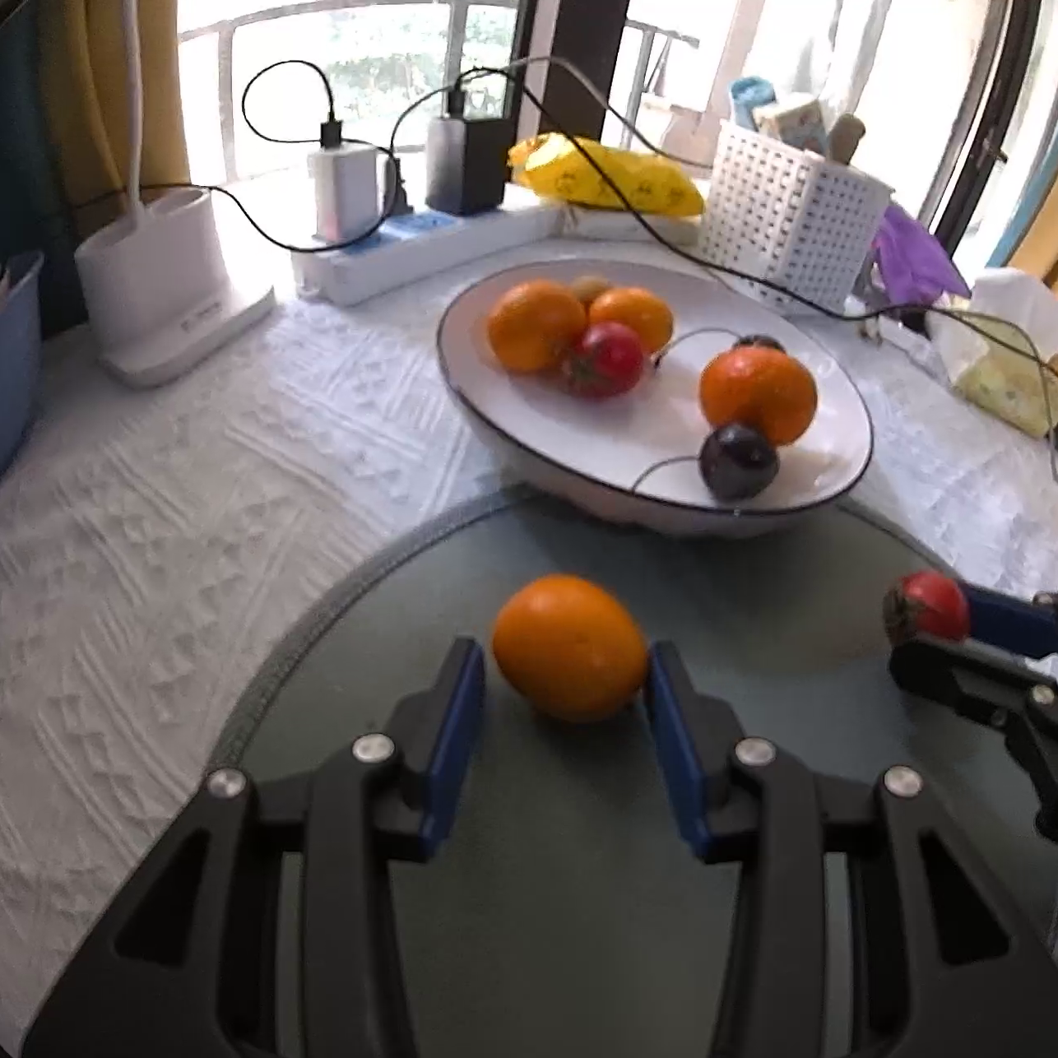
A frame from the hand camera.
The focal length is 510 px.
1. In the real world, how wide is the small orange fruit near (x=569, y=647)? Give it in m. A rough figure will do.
That'd be about 0.04 m.
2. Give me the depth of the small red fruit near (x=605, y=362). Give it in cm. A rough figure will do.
Looks like 18 cm.
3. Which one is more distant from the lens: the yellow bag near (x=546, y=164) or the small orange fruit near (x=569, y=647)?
Looks like the yellow bag.
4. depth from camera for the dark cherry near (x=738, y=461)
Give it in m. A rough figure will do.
0.15 m from the camera.
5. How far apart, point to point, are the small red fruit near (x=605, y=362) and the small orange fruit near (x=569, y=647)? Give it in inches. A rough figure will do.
I get 4 in.
